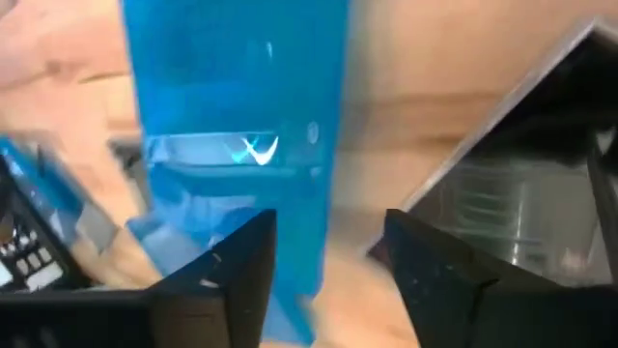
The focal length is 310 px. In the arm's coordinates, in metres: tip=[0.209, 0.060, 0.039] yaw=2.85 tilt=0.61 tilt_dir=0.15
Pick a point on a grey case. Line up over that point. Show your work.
Grey case: pixel (522, 193)
Spot straight below the gripper: (390, 160)
Gap right in the image ≈ 0.053 m
Gap up in the image ≈ 0.003 m
Image right, in the arm's axes = (cos(yaw), sin(yaw)) = (cos(2.85), sin(2.85)) = (-0.958, 0.287)
Image up, in the arm's axes = (-sin(yaw), cos(yaw)) = (-0.287, -0.958)
Move = gap right × image right + gap up × image up = 0.053 × (-0.958, 0.287) + 0.003 × (-0.287, -0.958) = (-0.052, 0.012) m
Target = tip + move = (0.209, 0.060) + (-0.052, 0.012) = (0.157, 0.072) m
Length of the move = √((-0.052)² + 0.012²) = 0.053 m
Lined up already (within 0.02 m)? 0.053 ≥ 0.02, so no
